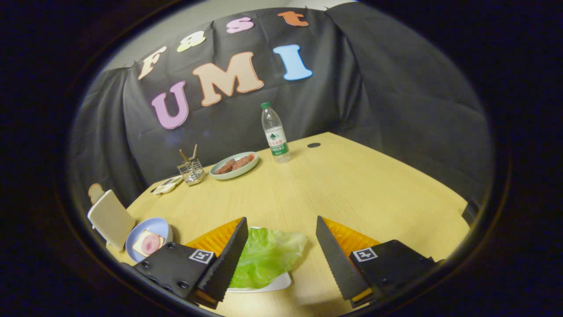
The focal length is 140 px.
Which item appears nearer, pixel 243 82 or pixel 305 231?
pixel 305 231

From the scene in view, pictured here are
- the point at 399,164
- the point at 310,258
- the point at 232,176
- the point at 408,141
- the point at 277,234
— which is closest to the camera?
the point at 310,258

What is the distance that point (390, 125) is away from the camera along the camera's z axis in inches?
24.46

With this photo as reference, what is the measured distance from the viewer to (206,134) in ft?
2.433

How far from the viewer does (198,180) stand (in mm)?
510

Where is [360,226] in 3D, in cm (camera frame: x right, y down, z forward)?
(11.3, 11.0, 17.9)

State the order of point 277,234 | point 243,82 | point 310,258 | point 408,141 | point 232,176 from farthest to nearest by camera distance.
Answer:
point 243,82 → point 408,141 → point 232,176 → point 277,234 → point 310,258

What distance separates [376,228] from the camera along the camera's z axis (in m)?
0.163

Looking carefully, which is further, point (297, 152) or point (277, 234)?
point (297, 152)

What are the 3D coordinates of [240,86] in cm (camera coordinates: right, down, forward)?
(-24.9, -49.4, 66.6)

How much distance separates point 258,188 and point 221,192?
0.127 metres

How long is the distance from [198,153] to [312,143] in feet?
2.204

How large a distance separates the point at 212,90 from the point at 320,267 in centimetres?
94.0

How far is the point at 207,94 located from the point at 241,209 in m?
0.760

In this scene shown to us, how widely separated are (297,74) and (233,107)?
428 mm

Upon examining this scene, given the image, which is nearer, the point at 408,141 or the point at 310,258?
the point at 310,258

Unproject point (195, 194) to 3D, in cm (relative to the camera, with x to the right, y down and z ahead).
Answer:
(-31.7, 12.2, 42.7)

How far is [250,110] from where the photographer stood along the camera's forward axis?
0.728m

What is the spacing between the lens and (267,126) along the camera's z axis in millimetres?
448

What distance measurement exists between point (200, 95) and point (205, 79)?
4.67 inches

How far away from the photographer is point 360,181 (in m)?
0.289

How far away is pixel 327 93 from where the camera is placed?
69.8cm

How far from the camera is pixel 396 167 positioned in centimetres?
28.9
